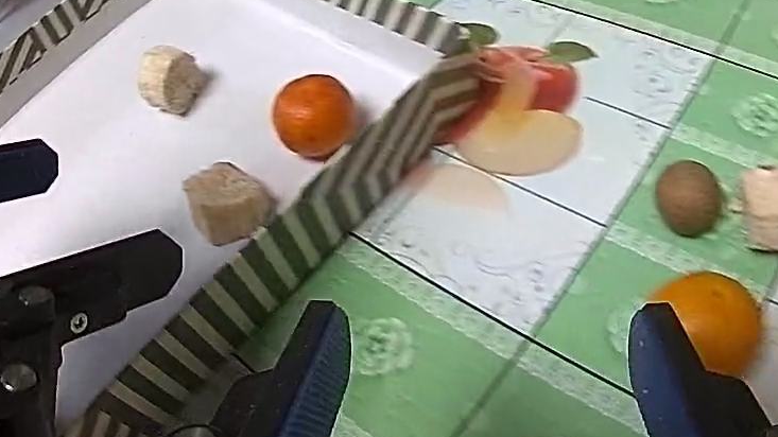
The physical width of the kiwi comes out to 22 millimetres.
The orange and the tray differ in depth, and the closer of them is the orange.
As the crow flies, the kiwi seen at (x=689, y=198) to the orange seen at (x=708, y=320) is 49 millimetres.
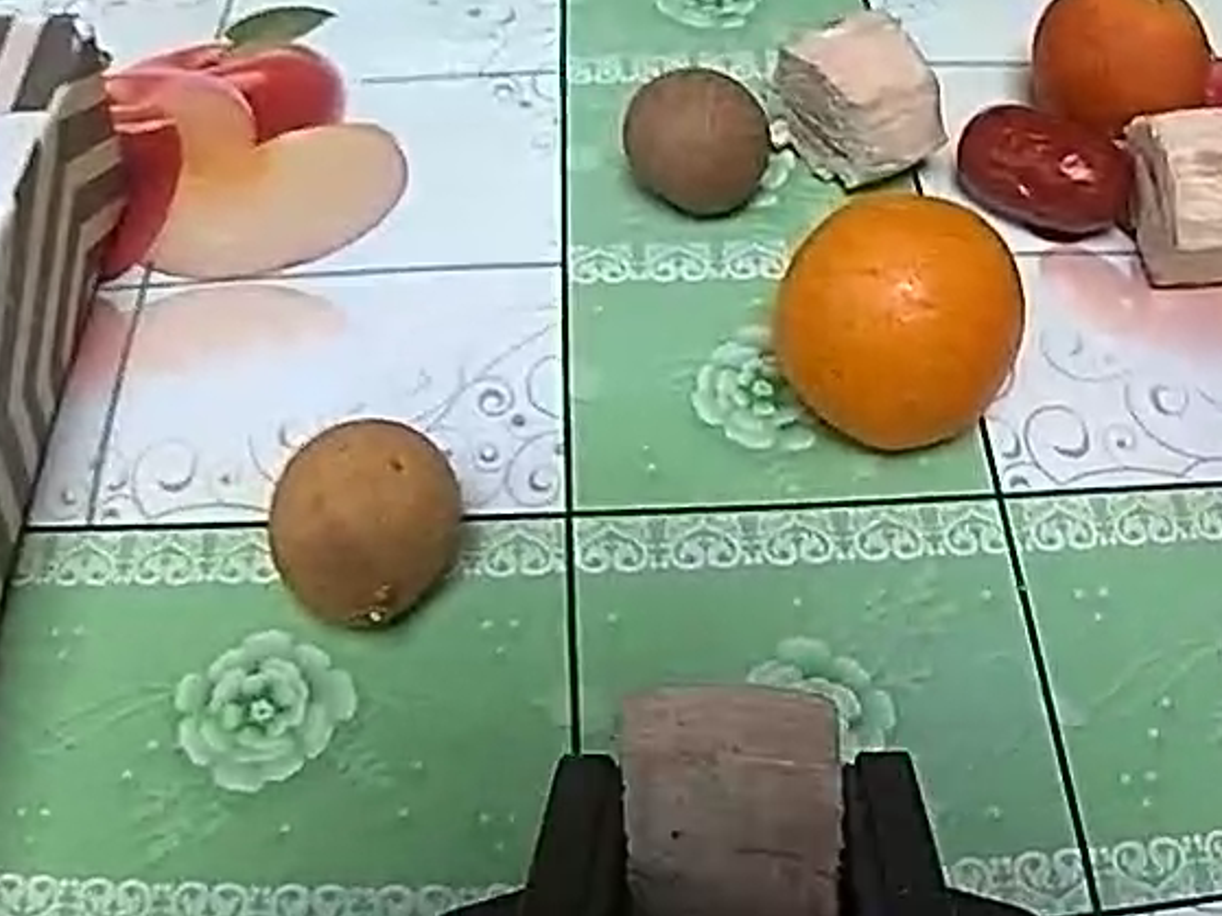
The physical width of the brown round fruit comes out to 23 millimetres.
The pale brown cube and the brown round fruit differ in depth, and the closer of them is the pale brown cube.
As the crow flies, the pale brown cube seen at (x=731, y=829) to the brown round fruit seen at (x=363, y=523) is 68 millimetres.
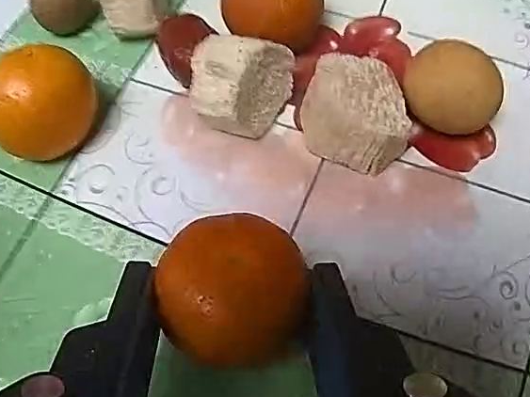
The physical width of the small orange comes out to 31 millimetres.
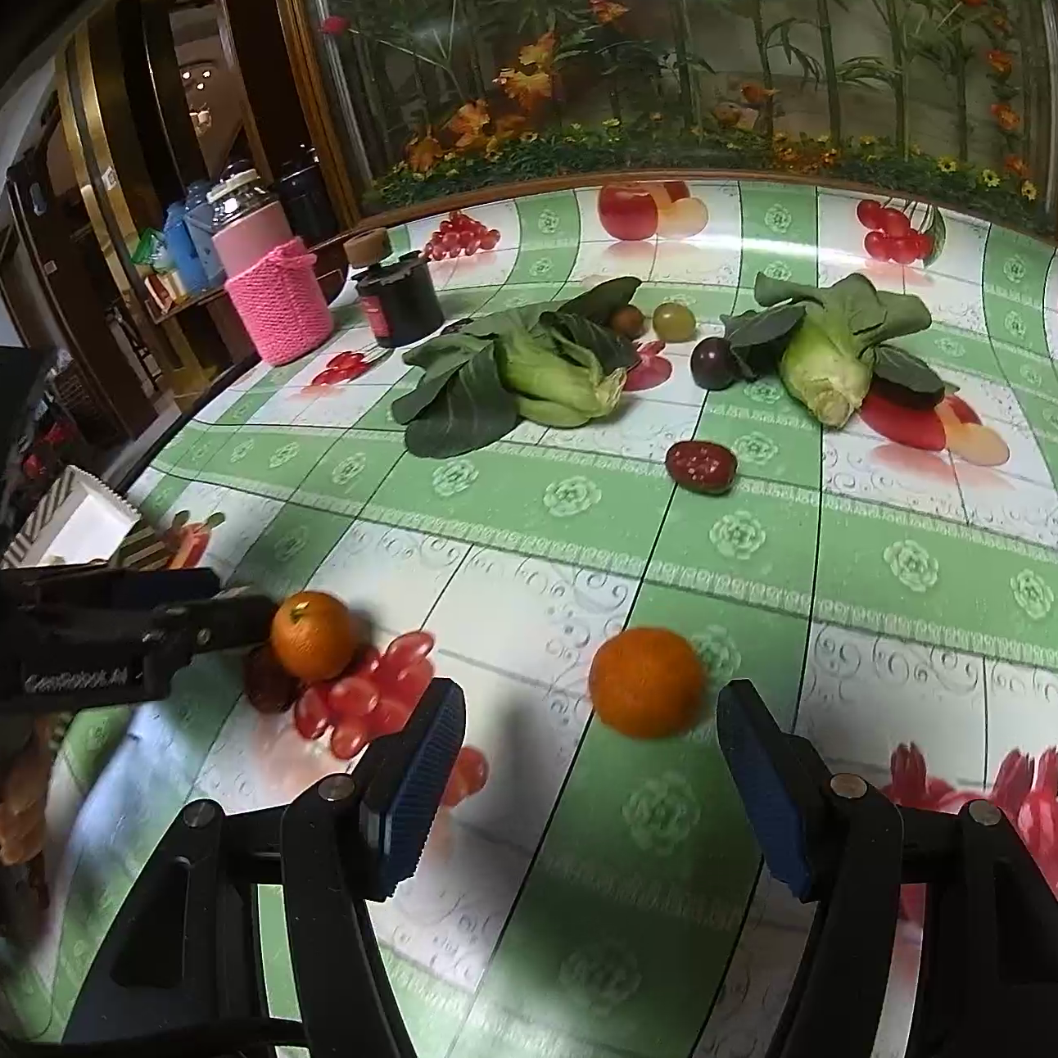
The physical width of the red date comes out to 28 millimetres.
